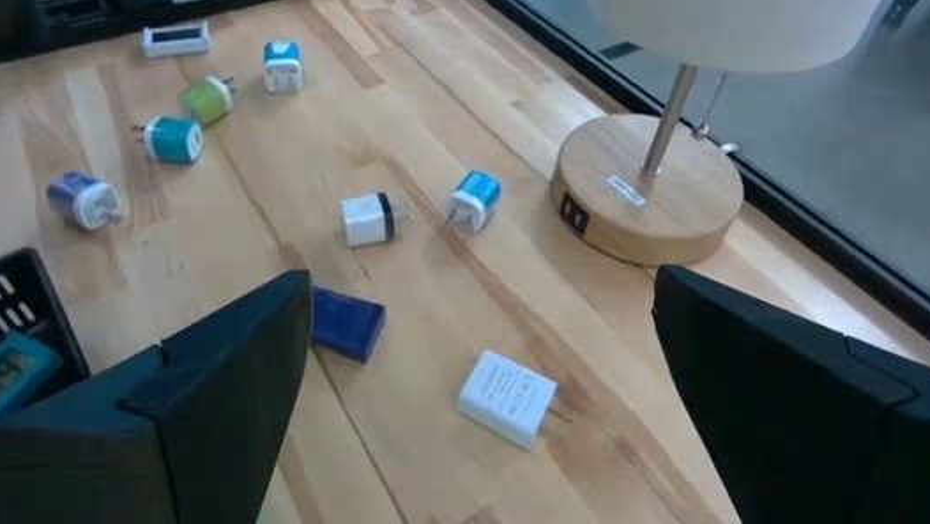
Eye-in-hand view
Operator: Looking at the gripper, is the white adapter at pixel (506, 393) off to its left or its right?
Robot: Easy: right.
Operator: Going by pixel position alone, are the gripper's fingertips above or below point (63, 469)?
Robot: In the photo, the gripper's fingertips are above point (63, 469).
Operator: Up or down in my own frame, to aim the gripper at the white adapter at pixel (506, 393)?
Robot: In the end effector's frame, the vertical direction toward the white adapter at pixel (506, 393) is down.
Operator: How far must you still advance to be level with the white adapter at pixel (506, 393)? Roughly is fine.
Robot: 17 cm ahead.
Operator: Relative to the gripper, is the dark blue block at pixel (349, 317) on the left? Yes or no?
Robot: yes
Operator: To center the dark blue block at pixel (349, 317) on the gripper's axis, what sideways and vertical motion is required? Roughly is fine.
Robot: The gripper should go 7 cm to the left and 14 cm down.
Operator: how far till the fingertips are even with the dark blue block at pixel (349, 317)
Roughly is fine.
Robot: That'd be 21 cm.
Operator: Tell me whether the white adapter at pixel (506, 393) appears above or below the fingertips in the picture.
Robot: In the picture, the white adapter at pixel (506, 393) is below the fingertips.
